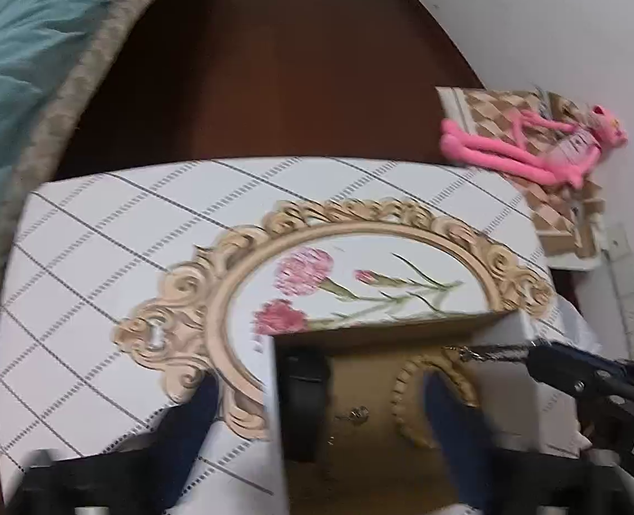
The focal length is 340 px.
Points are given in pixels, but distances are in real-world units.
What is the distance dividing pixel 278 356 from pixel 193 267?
0.361 ft

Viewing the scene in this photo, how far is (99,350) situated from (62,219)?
142 millimetres

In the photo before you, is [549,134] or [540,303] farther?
[549,134]

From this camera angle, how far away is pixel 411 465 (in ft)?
0.72

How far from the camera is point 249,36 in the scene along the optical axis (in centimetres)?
114.2

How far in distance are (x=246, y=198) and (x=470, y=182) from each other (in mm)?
236

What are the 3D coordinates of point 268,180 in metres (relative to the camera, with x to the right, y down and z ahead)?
(-0.044, -0.071, 0.308)

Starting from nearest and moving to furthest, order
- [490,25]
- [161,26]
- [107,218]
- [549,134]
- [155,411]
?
[155,411], [107,218], [549,134], [490,25], [161,26]

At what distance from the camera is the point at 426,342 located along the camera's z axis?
0.26m

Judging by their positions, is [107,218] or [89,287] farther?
[107,218]

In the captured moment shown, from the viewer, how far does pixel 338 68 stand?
1100 mm

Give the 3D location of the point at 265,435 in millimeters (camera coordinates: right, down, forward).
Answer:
(-38, 127, 221)

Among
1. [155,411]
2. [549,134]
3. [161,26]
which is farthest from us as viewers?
[161,26]

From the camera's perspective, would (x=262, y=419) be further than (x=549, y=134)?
No

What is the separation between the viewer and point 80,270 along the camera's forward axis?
251 millimetres

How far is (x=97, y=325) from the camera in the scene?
235mm

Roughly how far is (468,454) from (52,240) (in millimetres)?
356

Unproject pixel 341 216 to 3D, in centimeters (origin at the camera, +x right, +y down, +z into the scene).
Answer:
(2.2, -3.6, 30.2)

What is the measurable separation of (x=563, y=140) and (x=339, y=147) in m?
0.61

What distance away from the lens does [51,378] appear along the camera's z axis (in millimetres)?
209

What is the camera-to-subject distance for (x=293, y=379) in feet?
0.63

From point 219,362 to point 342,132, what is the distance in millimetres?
867

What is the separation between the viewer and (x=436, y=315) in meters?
0.28
